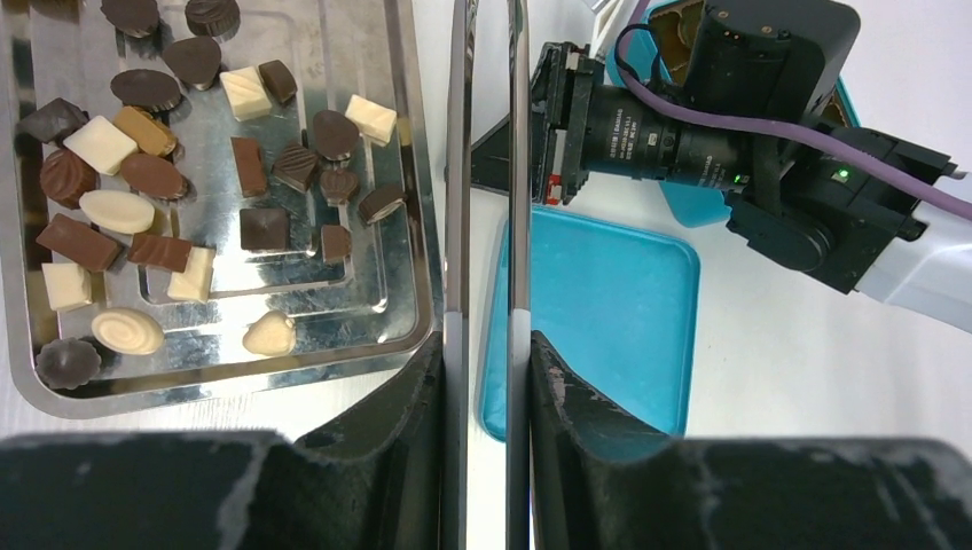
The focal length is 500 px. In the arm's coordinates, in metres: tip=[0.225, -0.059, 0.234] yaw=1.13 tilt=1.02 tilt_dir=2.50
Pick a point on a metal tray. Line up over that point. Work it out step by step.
Metal tray: pixel (362, 304)
Spot straight below the gripper: (396, 334)
Gap right in the image ≈ -0.025 m
Gap up in the image ≈ 0.022 m
Image right, in the arm's axes = (cos(yaw), sin(yaw)) = (cos(1.13), sin(1.13)) = (0.427, 0.904)
Image up, in the arm's axes = (-sin(yaw), cos(yaw)) = (-0.904, 0.427)
Move = gap right · image right + gap up · image up = -0.025 · (0.427, 0.904) + 0.022 · (-0.904, 0.427) = (-0.031, -0.013) m
Goal = tip + move = (0.225, -0.059) + (-0.031, -0.013) = (0.194, -0.072) m
Length of the move = √((-0.031)² + (-0.013)²) = 0.034 m
Lined up before moving (within 0.02 m)? 0.034 ≥ 0.02, so no
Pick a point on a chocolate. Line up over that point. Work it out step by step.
Chocolate: pixel (65, 237)
Spot straight below the gripper: (396, 334)
Gap right in the image ≈ -0.198 m
Gap up in the image ≈ 0.058 m
Image right, in the arm's axes = (cos(yaw), sin(yaw)) = (cos(1.13), sin(1.13)) = (0.427, 0.904)
Image up, in the arm's axes = (-sin(yaw), cos(yaw)) = (-0.904, 0.427)
Move = gap right · image right + gap up · image up = -0.198 · (0.427, 0.904) + 0.058 · (-0.904, 0.427) = (-0.137, -0.154) m
Goal = tip + move = (0.225, -0.059) + (-0.137, -0.154) = (0.088, -0.213) m
Length of the move = √((-0.137)² + (-0.154)²) = 0.206 m
Lined up before moving (within 0.02 m)? 0.206 ≥ 0.02, so no
